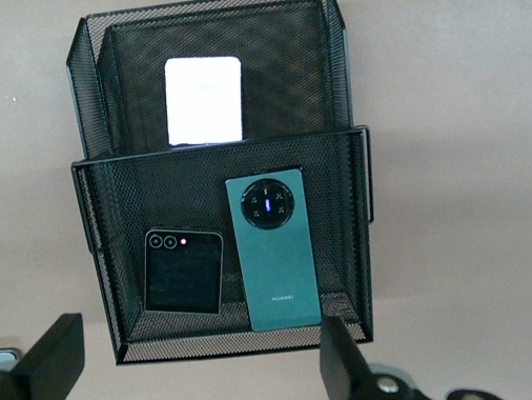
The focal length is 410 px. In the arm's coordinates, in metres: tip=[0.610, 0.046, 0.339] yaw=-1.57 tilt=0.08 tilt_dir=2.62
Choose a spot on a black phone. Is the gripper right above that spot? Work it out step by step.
Black phone: at (184, 258)
Where the gripper would land: (227, 202)
Gap right in the image ≈ -0.042 m
Gap up in the image ≈ -0.058 m
Image right, in the arm's axes = (cos(yaw), sin(yaw)) = (cos(-1.57), sin(-1.57)) = (0.001, -1.000)
Image up, in the arm's axes = (-sin(yaw), cos(yaw)) = (1.000, 0.001)
Move = gap right · image right + gap up · image up = -0.042 · (0.001, -1.000) + (-0.058) · (1.000, 0.001) = (-0.058, 0.042) m
New position = tip + move = (0.610, 0.046) + (-0.058, 0.042) = (0.552, 0.088) m
Distance to move = √((-0.058)² + 0.042²) = 0.072 m
Lined up (within 0.02 m)? 0.072 ≥ 0.02, so no
